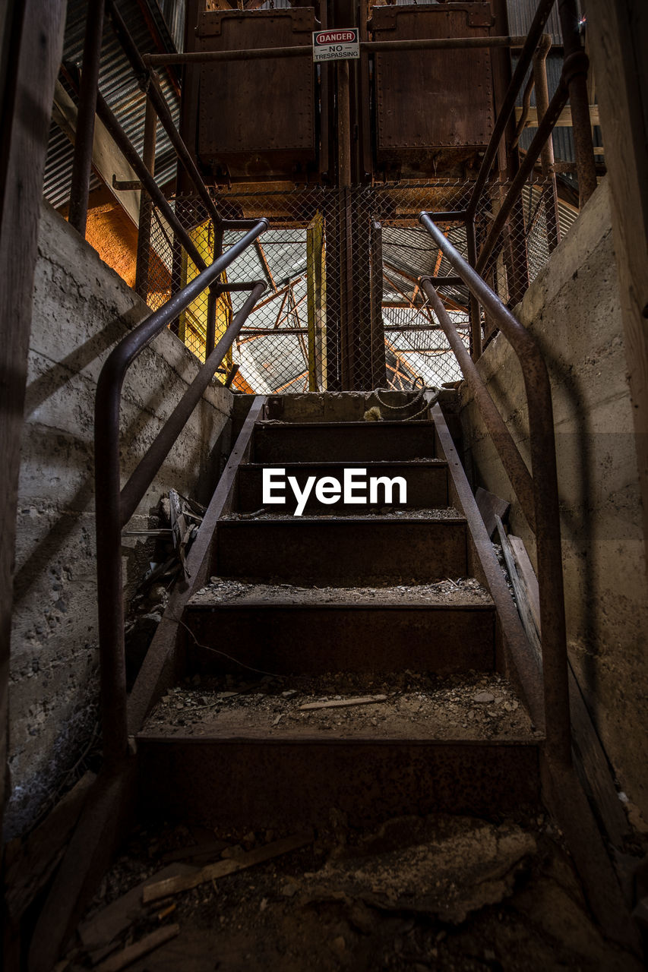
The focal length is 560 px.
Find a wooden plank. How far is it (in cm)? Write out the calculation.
Location: (226, 867)
Edges: (142, 898), (311, 836)
Size in pixels = √((311 - 142)² + (898 - 836)²) = 180 px
Actual size ≈ 31.4 cm
Distance = focal length × actual size / size in pixels = 560 × 31.4 / 180 = 97.7 cm
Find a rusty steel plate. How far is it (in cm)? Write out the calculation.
Location: (330, 777)
Edges: (140, 777), (537, 777)
Size in pixels = 537 - 140 = 397 px
Actual size ≈ 76.3 cm
Distance = focal length × actual size / size in pixels = 560 × 76.3 / 397 = 107.6 cm
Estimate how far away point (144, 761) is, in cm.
108.2
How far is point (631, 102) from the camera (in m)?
0.881
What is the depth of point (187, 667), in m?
1.368
